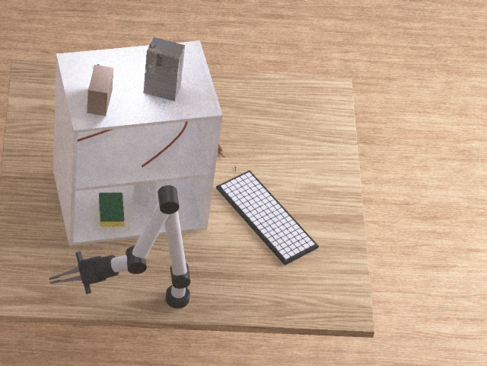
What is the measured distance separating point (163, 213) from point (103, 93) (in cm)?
37.3

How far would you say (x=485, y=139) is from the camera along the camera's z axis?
20.847 ft

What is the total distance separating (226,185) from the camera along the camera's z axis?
5.186 metres

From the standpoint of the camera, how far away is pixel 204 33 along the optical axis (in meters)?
6.575

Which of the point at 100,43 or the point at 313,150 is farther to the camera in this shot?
the point at 100,43

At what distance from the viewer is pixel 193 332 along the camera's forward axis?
5.619 meters

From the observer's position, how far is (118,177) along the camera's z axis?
483.9 centimetres

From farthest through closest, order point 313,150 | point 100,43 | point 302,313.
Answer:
point 100,43, point 313,150, point 302,313

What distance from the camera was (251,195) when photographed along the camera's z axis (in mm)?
5170

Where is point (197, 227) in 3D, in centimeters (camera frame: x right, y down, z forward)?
(-14.0, 13.6, 507.0)

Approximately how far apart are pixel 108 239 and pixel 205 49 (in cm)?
167.5

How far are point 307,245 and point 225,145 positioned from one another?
0.474 m

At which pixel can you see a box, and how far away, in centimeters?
[163, 69], 463.3 centimeters

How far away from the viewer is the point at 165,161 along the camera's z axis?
4.899m

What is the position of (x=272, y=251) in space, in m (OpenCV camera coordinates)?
(0.089, 0.207, 5.048)

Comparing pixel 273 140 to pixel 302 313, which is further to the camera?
pixel 273 140

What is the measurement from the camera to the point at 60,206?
5084 mm

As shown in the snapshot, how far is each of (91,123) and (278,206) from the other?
782 millimetres
